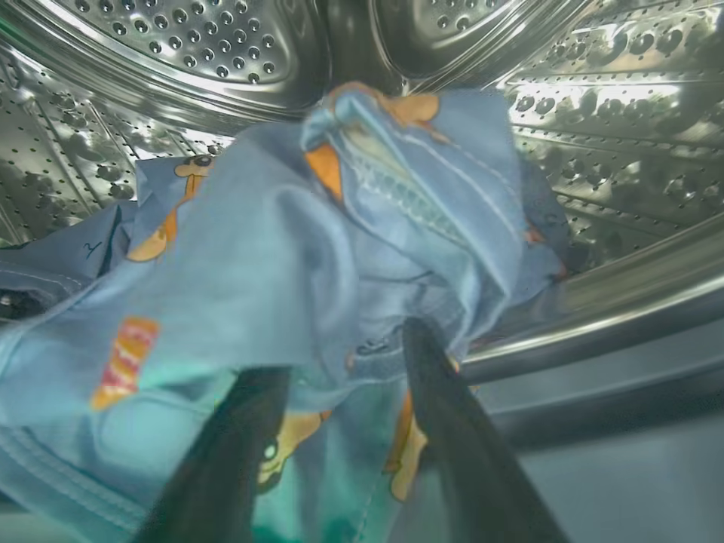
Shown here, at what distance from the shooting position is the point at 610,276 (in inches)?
4.82

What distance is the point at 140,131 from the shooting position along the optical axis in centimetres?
29.7

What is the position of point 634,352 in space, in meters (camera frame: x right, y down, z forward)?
(0.078, 0.023, 0.105)

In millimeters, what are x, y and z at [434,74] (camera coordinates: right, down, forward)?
(64, -177, 326)

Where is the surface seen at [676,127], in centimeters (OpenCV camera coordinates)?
(17.9, -8.2, 20.4)

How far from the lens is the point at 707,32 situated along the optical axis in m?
0.194

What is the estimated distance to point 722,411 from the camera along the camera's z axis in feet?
0.287

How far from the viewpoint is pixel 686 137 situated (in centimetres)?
19.9

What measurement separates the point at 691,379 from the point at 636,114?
19.5 cm

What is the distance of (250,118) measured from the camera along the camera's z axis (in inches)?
13.17

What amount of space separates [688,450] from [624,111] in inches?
8.55

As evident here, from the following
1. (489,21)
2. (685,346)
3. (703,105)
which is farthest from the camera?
(489,21)

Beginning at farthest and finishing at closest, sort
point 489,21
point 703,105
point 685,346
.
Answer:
point 489,21
point 703,105
point 685,346

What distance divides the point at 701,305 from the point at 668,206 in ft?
0.440

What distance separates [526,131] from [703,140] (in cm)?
10.7

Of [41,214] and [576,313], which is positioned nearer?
[576,313]

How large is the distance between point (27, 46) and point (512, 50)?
380 millimetres

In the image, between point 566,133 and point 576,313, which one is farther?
point 566,133

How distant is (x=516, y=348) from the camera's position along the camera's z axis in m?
0.120

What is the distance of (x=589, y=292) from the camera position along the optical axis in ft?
0.398

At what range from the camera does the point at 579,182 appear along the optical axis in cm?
23.7

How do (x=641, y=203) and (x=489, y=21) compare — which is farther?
(x=489, y=21)

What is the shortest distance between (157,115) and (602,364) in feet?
1.181
